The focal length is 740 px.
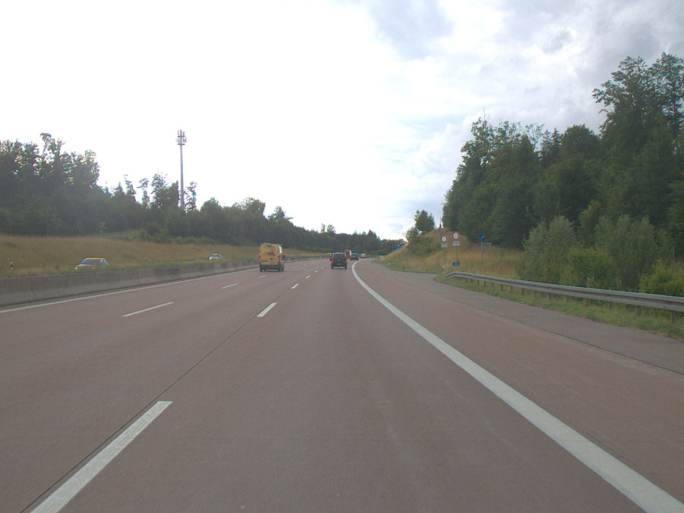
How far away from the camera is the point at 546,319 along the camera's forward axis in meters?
19.4

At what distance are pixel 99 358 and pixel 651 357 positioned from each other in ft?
28.7

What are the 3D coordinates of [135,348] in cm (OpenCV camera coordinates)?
(-351, 149, 1256)

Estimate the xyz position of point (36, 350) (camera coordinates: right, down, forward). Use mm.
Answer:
(-5061, 1486, 12249)

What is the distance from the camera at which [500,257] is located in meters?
74.3

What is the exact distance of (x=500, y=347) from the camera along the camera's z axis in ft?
43.3

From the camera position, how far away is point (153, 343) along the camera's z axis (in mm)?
13202

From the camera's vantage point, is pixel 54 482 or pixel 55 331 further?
pixel 55 331

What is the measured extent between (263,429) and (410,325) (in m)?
10.9

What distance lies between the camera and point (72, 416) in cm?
713

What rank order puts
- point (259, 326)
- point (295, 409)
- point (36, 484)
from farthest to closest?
point (259, 326) → point (295, 409) → point (36, 484)

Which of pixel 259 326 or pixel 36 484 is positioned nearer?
pixel 36 484

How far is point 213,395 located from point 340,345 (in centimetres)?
526

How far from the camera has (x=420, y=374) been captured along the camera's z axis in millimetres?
9983

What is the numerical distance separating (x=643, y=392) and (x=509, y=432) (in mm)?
2900

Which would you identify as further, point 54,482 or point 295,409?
point 295,409

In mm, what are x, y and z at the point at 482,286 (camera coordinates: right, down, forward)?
(7277, 1452, 38393)

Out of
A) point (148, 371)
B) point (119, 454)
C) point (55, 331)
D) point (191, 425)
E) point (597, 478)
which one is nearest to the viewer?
point (597, 478)

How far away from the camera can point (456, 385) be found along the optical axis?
29.9 ft

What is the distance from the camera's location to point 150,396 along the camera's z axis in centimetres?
814

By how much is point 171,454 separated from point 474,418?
9.81 feet

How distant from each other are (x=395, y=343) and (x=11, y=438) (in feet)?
27.1

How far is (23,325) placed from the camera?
16499mm
